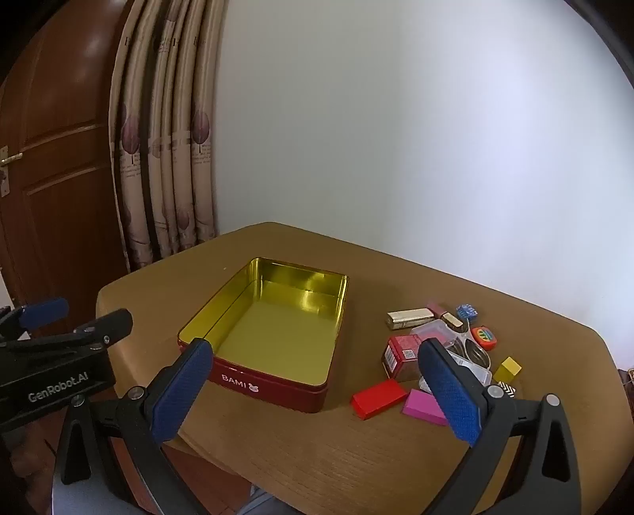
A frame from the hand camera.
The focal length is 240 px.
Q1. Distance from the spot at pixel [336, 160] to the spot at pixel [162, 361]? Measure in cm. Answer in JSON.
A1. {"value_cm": 61.2}

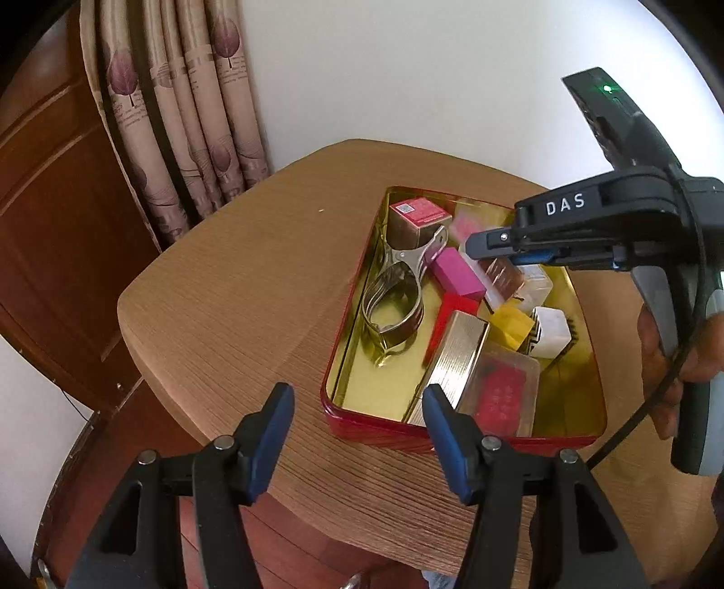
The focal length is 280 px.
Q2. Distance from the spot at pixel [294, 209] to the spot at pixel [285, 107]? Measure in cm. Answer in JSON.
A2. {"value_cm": 45.5}

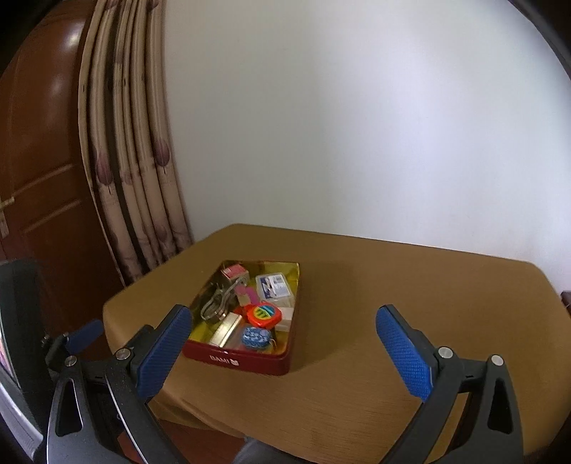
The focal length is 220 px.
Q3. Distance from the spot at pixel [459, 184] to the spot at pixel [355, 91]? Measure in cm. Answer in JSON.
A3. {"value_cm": 37.0}

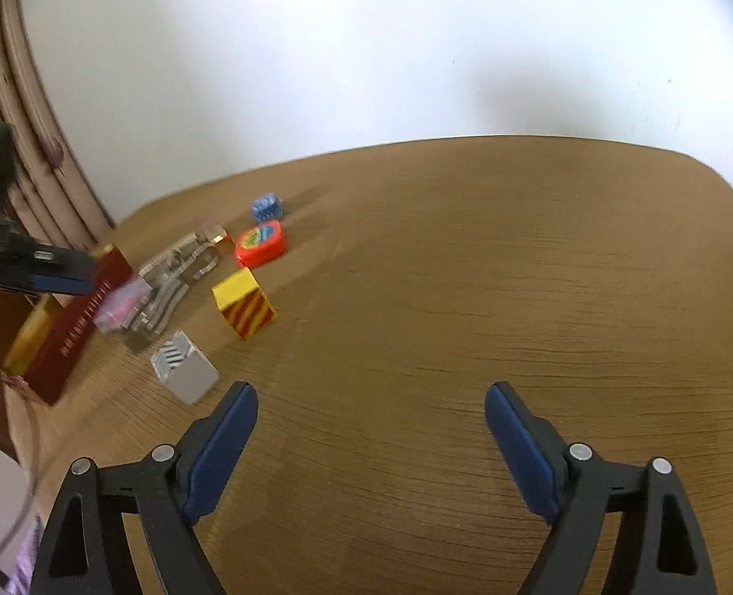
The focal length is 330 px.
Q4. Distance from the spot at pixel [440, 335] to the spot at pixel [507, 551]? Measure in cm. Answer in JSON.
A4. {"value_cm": 11.5}

